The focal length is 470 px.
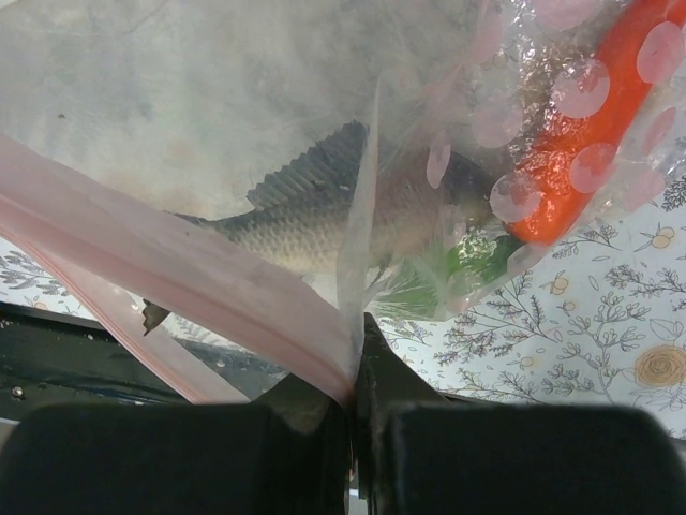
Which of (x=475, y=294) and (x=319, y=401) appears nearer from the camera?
(x=319, y=401)

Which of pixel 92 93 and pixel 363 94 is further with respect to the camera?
pixel 92 93

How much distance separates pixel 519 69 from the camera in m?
0.270

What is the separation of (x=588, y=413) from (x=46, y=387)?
496 mm

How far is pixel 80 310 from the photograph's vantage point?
0.381 metres

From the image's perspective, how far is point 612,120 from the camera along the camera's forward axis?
0.822ft

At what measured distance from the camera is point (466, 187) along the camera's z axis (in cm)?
28.1

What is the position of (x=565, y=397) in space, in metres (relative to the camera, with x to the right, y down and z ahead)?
(0.174, 0.110, 0.354)

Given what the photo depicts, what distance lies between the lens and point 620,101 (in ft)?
0.813

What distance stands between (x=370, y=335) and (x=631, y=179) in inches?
9.41

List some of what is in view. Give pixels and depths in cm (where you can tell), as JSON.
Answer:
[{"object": "fish", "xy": [327, 231]}, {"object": "carrot", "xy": [595, 129], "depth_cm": 25.2}]

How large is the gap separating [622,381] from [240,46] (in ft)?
1.161

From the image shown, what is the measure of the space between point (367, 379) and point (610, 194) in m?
0.257

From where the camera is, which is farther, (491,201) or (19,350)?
(19,350)

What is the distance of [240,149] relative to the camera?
0.302 metres

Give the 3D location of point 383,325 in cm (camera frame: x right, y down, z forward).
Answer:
(3.0, 5.1, 34.7)

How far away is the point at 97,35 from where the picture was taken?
0.283 metres

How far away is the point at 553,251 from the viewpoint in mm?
303
